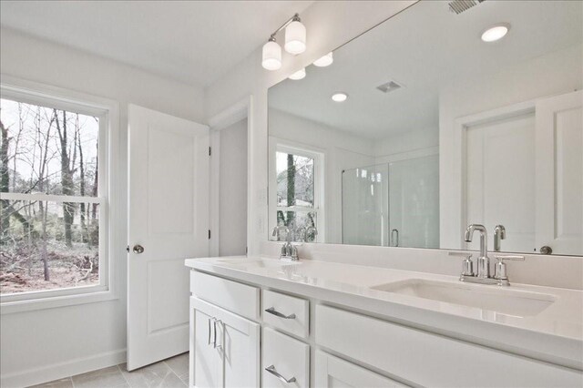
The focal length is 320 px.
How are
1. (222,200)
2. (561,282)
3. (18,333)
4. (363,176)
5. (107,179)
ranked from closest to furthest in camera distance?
(561,282), (363,176), (18,333), (107,179), (222,200)

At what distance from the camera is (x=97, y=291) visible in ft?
8.34

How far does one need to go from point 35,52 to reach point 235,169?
178cm

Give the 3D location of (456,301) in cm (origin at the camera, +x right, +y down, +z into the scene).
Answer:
(56, 37, 110)

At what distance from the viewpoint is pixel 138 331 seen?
243 cm

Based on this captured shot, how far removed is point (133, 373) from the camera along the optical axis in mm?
2340

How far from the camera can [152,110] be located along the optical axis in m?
2.61

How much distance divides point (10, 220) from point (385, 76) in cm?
262

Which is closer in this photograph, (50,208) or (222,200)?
(50,208)

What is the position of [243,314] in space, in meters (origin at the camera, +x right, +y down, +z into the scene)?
(-0.21, 0.52, 1.40)

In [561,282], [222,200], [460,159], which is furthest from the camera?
[222,200]

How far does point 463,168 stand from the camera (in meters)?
1.27

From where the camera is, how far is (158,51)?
97.7 inches

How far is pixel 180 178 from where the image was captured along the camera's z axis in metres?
2.78

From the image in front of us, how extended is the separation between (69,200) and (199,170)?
3.31 feet

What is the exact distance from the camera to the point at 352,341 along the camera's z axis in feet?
3.07

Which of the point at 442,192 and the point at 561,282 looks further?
the point at 442,192

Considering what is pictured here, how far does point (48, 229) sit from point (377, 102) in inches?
96.3

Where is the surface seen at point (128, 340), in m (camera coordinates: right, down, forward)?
(-1.20, 1.08, 2.38)

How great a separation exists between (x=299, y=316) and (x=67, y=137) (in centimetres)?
243

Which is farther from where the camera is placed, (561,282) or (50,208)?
(50,208)

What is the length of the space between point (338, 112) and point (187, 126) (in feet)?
5.09

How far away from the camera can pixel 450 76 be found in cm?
135
